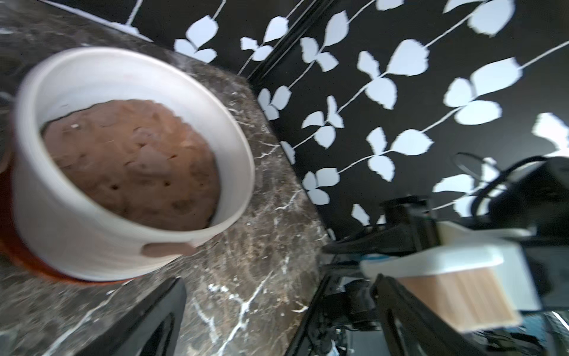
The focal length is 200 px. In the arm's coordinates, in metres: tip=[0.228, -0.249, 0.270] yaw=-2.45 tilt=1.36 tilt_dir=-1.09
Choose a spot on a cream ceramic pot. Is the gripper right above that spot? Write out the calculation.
Cream ceramic pot: pixel (81, 239)
Spot straight below the gripper: (114, 347)
Gap right in the image: about -0.079 m
Gap up in the image: about 0.038 m
Image right, in the arm's axes = (cos(yaw), sin(yaw)) = (cos(-2.45), sin(-2.45)) = (-0.770, -0.638)
Image up, in the arm's axes = (-sin(yaw), cos(yaw)) = (0.638, -0.770)
Move = gap right * image right + gap up * image up = -0.079 * (-0.770, -0.638) + 0.038 * (0.638, -0.770) = (0.085, 0.021) m
New position = tip + move = (0.228, -0.249) + (0.085, 0.021) = (0.313, -0.228) m
Distance to move = sqrt(0.085^2 + 0.021^2) = 0.088 m
Lined up (within 0.02 m)? 0.088 >= 0.02, so no
